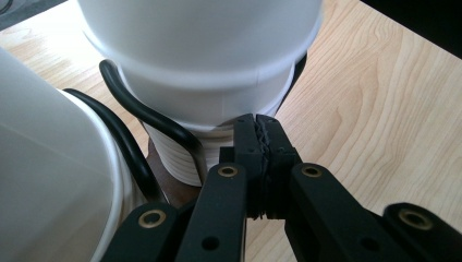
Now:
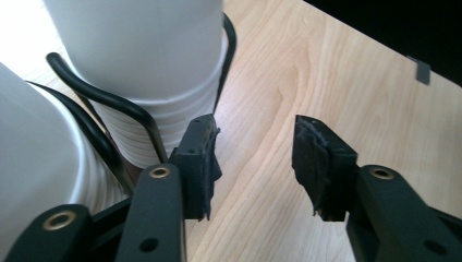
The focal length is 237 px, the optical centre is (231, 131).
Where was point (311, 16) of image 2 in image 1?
[384, 29]
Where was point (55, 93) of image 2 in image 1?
[100, 108]
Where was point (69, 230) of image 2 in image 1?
on the gripper
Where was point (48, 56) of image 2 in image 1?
[101, 63]
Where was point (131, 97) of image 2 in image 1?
[180, 120]
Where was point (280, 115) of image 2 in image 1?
[337, 140]
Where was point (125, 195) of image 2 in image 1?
hidden
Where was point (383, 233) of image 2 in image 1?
on the gripper
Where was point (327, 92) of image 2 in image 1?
[396, 119]
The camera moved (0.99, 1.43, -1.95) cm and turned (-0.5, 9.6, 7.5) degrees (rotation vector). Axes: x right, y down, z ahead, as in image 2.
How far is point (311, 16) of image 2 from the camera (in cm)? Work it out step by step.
Match in image 1: (384, 29)
Lens distortion: small
Corrected for the turn = (384, 29) rotated by (0.5, -9.6, -7.5) degrees = (320, 20)
Parallax in x = 320 − 311 = 9 px, too small to triangulate
Depth ≈ 38.4 cm
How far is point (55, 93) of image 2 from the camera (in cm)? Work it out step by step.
Match in image 1: (100, 108)
Lens distortion: small
Corrected for the turn = (100, 108) rotated by (0.5, -9.6, -7.5) degrees = (40, 125)
Parallax in y = 125 − 93 = 32 px
Pixels from centre = 125 − 131 = -6 px
Depth = (focal length × move down − pixels from centre × move ahead) ÷ parallax = (237 × 1.43 − (-6) × (-1.95)) ÷ 32 = (338.91 − 11.7) ÷ 32 = 327.21 ÷ 32 = 10.2 cm
